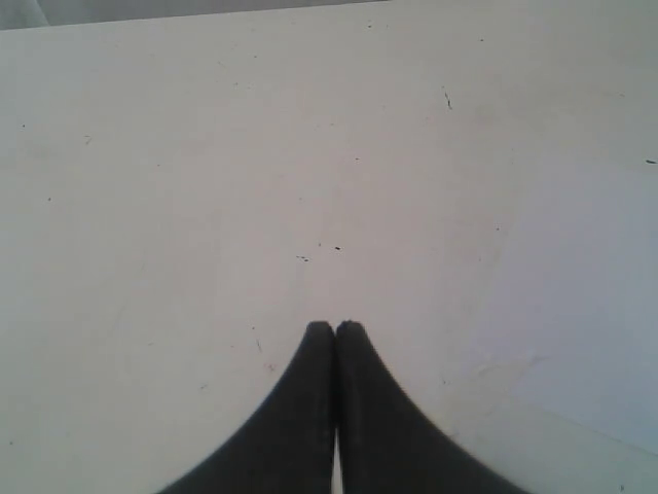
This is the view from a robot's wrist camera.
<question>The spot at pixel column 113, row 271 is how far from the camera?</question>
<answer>33.5cm</answer>
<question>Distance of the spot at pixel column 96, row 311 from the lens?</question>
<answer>31.0cm</answer>
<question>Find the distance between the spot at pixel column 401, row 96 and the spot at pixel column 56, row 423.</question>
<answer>37.4cm</answer>
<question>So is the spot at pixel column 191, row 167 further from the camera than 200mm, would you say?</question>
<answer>yes</answer>
